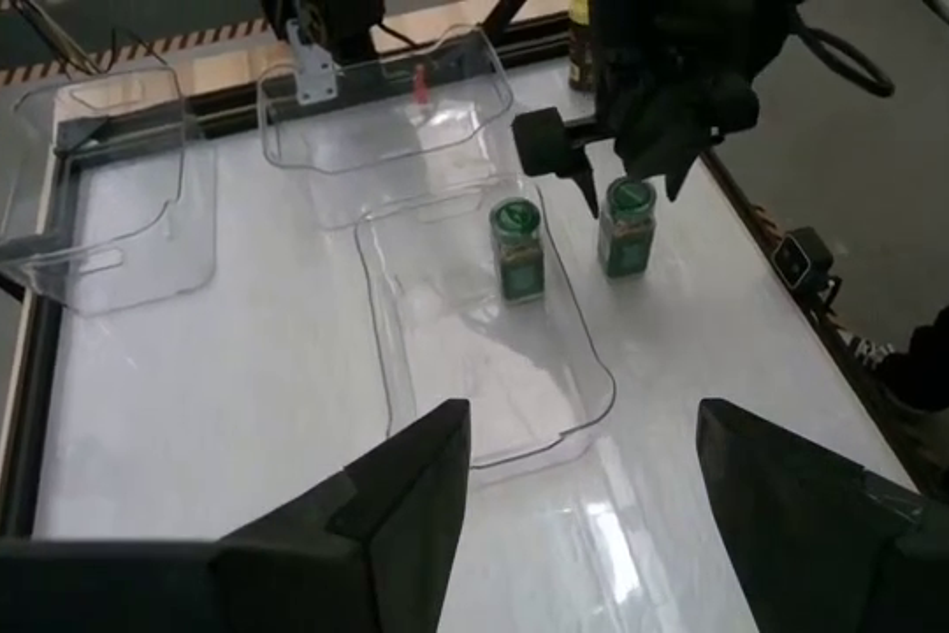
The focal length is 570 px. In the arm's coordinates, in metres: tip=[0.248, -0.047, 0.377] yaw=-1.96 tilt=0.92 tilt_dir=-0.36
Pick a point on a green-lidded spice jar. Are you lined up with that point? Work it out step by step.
Green-lidded spice jar: at (515, 213)
Where the gripper would land if lowered vertically: (569, 620)
Gap right in the image ≈ -0.036 m
Gap up in the image ≈ 0.305 m
Image right, in the arm's axes = (cos(yaw), sin(yaw)) = (cos(-1.96), sin(-1.96)) = (-0.379, -0.925)
Image up, in the arm's axes = (-sin(yaw), cos(yaw)) = (0.925, -0.379)
Move = gap right · image right + gap up · image up = -0.036 · (-0.379, -0.925) + 0.305 · (0.925, -0.379) = (0.296, -0.082) m
Goal = tip + move = (0.248, -0.047) + (0.296, -0.082) = (0.544, -0.129) m
Distance to move = √(0.296² + (-0.082)²) = 0.307 m
Lined up (within 0.02 m)? 0.307 ≥ 0.02, so no
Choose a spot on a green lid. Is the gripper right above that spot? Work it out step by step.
Green lid: at (628, 192)
Where the gripper would land if lowered vertically: (569, 620)
Gap right in the image ≈ 0.063 m
Gap up in the image ≈ 0.328 m
Image right, in the arm's axes = (cos(yaw), sin(yaw)) = (cos(-1.96), sin(-1.96)) = (-0.379, -0.925)
Image up, in the arm's axes = (-sin(yaw), cos(yaw)) = (0.925, -0.379)
Move = gap right · image right + gap up · image up = 0.063 · (-0.379, -0.925) + 0.328 · (0.925, -0.379) = (0.280, -0.183) m
Goal = tip + move = (0.248, -0.047) + (0.280, -0.183) = (0.528, -0.230) m
Distance to move = √(0.280² + (-0.183)²) = 0.334 m
Lined up (within 0.02 m)? 0.334 ≥ 0.02, so no
